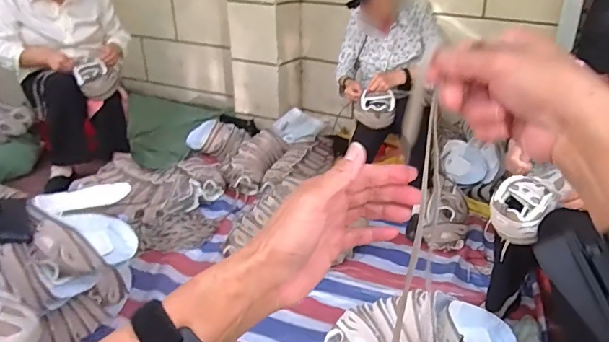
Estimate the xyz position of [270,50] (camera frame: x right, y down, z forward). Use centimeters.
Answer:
(-15.8, -61.2, 240.2)

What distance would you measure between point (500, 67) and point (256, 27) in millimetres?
2205

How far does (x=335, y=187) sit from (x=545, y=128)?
145mm

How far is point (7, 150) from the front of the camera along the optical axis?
220.9 centimetres

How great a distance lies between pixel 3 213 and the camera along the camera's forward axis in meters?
1.230

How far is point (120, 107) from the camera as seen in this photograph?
2.174 m

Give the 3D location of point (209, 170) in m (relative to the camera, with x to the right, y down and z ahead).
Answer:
(-0.390, -0.001, 2.067)

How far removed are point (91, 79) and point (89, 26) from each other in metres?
0.363

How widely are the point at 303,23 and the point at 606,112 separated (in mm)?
2401

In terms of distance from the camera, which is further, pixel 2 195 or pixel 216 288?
pixel 2 195

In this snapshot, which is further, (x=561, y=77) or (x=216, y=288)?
(x=216, y=288)

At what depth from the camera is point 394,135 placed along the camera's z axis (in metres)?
1.826

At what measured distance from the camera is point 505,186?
41.76 inches

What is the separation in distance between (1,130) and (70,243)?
1237mm

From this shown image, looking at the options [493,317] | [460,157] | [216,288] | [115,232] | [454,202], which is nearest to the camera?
[216,288]

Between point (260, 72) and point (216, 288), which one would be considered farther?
point (260, 72)

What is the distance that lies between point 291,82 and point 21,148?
1.284 metres

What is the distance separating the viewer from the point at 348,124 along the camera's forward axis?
2.257 metres

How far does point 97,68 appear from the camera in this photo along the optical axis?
80.50 inches

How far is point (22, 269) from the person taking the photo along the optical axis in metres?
1.206

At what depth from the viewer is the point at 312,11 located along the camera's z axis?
8.232 feet

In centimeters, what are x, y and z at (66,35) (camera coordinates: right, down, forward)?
(-100.7, -58.6, 218.8)

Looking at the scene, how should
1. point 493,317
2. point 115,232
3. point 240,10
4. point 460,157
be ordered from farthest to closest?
point 240,10
point 460,157
point 115,232
point 493,317
